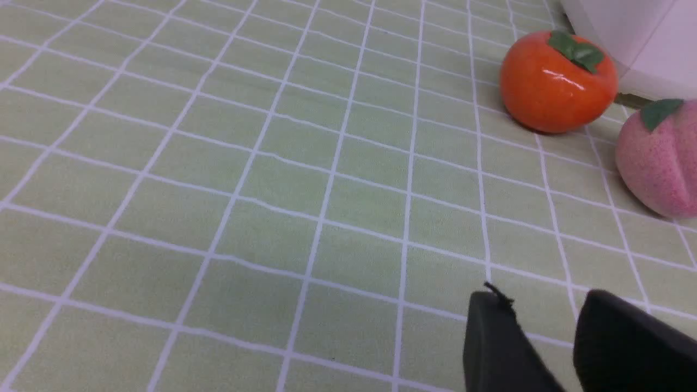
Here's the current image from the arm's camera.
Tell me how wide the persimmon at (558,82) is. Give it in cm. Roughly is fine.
Approx. 8 cm
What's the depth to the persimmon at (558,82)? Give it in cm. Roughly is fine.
Approx. 34 cm
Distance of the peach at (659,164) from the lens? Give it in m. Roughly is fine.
Approx. 0.31 m
